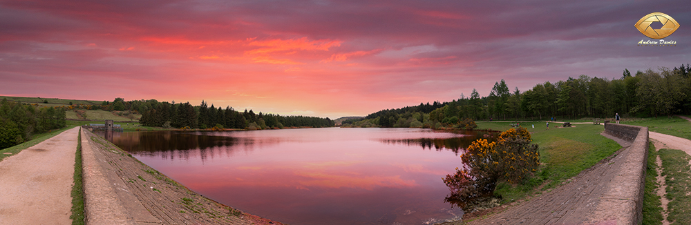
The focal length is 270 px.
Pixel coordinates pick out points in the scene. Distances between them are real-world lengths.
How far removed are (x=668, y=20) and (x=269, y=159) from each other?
34212 mm

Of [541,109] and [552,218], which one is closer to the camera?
[552,218]

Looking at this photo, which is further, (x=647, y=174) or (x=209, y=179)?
(x=209, y=179)

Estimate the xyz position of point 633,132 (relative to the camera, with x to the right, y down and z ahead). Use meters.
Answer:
(16.47, 1.13, 15.25)

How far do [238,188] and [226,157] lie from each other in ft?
42.5

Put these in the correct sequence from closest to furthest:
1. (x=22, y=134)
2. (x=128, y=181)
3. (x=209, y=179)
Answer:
1. (x=128, y=181)
2. (x=209, y=179)
3. (x=22, y=134)

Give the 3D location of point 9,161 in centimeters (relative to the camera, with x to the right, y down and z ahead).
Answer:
(-1658, 240, 1314)

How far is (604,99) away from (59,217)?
3191 inches

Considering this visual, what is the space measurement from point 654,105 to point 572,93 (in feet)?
66.5

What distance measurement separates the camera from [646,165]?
8.94 m

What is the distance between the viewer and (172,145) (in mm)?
38938

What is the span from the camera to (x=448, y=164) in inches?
872

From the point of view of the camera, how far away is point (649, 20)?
19.9 metres

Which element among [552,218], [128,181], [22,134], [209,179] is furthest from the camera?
[22,134]

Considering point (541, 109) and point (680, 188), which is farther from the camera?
point (541, 109)

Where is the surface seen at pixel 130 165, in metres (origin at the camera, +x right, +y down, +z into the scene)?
(-13.70, 3.42, 17.02)

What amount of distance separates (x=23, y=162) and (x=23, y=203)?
8290mm

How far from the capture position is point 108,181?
377 inches

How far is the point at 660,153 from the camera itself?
1084 centimetres

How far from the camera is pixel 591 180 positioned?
9.68 m

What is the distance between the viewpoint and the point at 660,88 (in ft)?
133

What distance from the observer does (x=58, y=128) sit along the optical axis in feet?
240

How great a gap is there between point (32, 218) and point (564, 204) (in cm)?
1463
